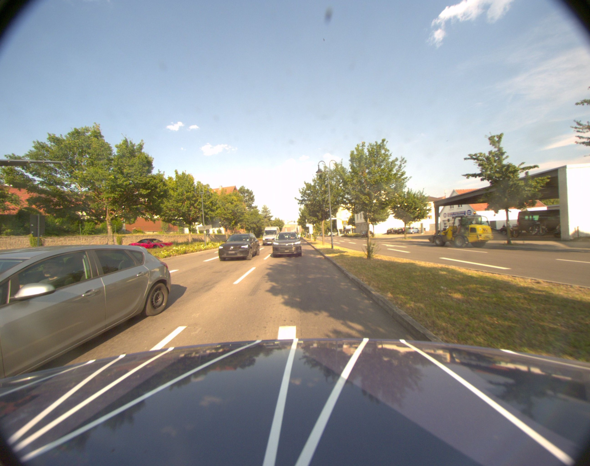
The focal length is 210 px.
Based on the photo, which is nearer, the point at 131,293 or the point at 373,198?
the point at 131,293

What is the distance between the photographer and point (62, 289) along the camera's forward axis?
2.76 m

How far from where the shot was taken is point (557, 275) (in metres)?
6.47

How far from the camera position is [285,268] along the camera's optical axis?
9.45m

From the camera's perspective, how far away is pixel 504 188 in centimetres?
1464

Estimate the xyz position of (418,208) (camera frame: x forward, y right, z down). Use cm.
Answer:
(2637, 1561, -336)

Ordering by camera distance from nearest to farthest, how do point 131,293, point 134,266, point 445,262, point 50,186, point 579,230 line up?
point 131,293 < point 134,266 < point 445,262 < point 50,186 < point 579,230

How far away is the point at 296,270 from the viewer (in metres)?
8.99

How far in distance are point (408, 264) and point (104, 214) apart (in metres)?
16.9

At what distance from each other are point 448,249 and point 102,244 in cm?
3387

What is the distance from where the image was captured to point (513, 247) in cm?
1413

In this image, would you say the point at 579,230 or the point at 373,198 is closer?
the point at 373,198

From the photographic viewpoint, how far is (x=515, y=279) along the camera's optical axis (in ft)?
20.2

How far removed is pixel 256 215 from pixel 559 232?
3935 cm

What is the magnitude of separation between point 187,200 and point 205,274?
1668 cm

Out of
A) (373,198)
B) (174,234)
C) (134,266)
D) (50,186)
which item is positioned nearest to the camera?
(134,266)

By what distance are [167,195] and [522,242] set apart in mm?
27642

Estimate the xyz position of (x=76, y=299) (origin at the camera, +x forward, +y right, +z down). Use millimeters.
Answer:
(2648, -2807, 815)

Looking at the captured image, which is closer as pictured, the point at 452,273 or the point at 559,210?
the point at 452,273

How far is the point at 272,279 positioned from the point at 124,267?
448 cm

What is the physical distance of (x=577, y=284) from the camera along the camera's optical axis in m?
5.43

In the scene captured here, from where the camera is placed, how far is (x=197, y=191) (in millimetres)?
22881

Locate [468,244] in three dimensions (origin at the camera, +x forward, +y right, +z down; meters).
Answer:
(13.96, 11.64, 0.64)
